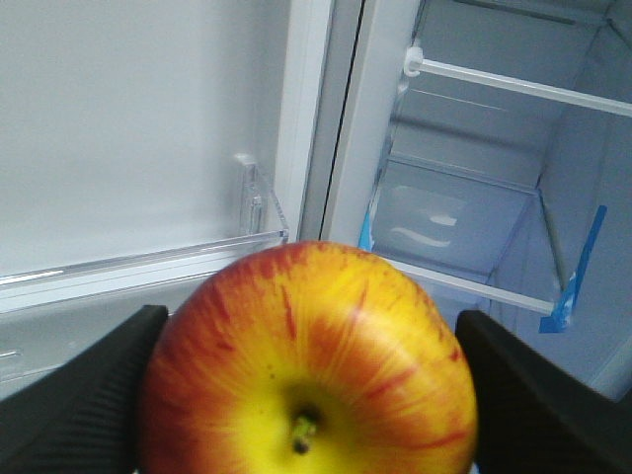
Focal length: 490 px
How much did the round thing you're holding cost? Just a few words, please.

Can't tell from the photo.

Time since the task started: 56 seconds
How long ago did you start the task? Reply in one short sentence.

I started the task 56 seconds ago.

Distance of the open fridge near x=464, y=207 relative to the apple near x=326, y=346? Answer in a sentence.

I'd say 114.0 centimeters.

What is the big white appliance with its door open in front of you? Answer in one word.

Fridge

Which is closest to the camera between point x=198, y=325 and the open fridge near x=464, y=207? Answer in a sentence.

Point x=198, y=325 is closest.

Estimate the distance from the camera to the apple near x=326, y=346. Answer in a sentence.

That's 8.8 centimeters.

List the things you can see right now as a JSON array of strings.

["red and yellow fruit", "black gripper fingers", "open fridge", "fridge door", "fridge shelves", "blue tape"]

